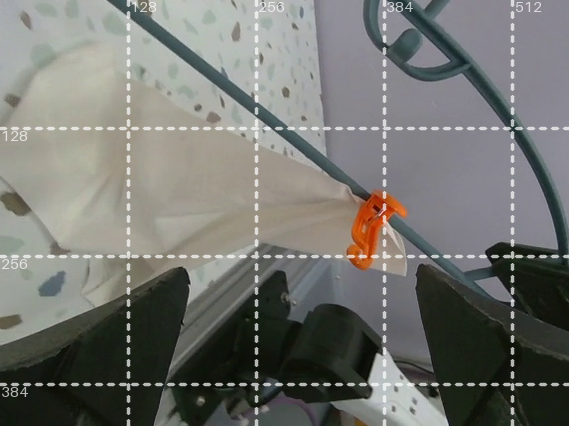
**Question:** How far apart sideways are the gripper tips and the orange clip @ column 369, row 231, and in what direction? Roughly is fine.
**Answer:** 3 centimeters right

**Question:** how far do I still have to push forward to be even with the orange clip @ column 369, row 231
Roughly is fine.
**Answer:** 5 centimeters

